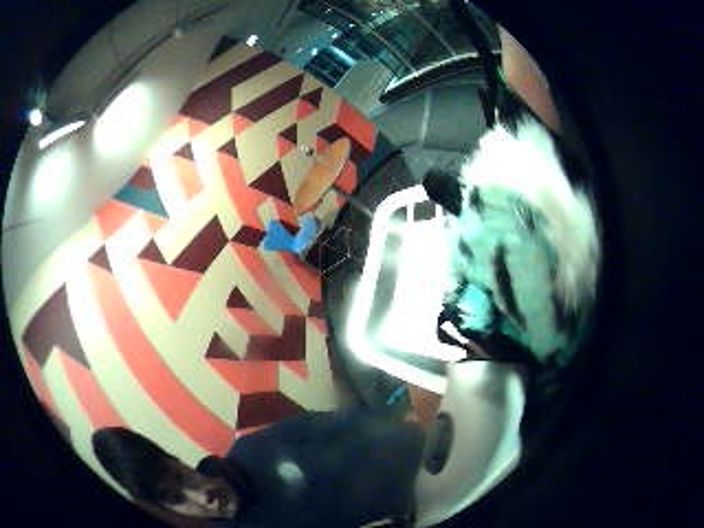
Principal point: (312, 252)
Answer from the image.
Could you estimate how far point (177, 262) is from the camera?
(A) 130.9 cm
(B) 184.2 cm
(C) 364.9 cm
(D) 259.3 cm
A
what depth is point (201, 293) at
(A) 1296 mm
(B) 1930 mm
A
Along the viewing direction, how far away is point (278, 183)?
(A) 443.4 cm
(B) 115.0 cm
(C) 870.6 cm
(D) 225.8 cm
D
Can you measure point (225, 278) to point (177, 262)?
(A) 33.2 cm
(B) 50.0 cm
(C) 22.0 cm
B
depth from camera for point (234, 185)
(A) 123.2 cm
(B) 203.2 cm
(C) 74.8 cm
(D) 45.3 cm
B
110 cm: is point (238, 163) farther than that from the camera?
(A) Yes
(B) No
A
